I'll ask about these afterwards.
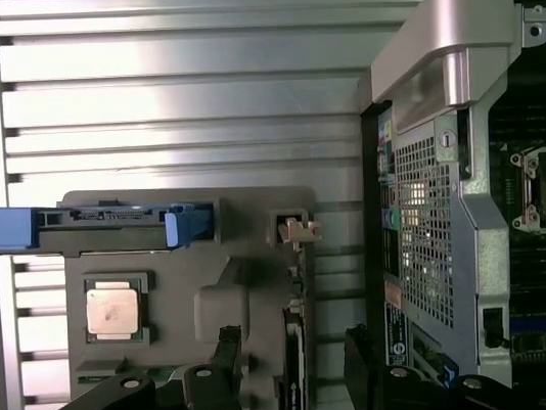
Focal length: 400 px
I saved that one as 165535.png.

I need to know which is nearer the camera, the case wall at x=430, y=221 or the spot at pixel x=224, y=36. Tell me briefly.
The case wall at x=430, y=221.
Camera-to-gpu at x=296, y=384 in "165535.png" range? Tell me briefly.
It's roughly 11.0 inches from the lens.
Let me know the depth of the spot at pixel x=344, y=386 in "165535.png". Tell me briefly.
I'd estimate 14.3 inches.
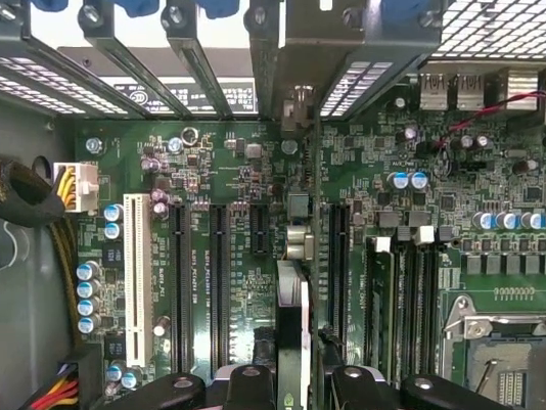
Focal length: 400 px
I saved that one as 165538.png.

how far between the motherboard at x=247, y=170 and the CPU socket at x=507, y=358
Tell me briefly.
About 6.7 inches apart.
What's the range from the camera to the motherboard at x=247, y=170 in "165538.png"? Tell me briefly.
8.2 inches.
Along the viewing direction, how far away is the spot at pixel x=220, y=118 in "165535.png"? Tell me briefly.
Estimated at 14.1 inches.
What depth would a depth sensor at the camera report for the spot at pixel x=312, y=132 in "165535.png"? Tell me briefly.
Around 14.2 inches.
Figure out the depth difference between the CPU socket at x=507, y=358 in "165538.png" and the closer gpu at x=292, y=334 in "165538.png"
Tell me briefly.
It's 3.2 inches deeper.
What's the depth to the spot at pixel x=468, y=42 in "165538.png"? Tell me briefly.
It's 6.0 inches away.
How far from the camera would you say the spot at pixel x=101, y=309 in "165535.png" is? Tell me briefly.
I'd estimate 13.2 inches.
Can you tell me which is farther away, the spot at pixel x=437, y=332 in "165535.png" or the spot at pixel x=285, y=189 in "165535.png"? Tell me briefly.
The spot at pixel x=285, y=189 in "165535.png" is further.
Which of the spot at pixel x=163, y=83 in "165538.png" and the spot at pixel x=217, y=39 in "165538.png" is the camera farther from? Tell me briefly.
That's the spot at pixel x=163, y=83 in "165538.png".
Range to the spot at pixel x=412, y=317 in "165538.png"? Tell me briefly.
Depth: 8.2 inches.
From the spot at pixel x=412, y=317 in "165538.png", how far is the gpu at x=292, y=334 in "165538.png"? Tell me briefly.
It's about 4.2 inches.
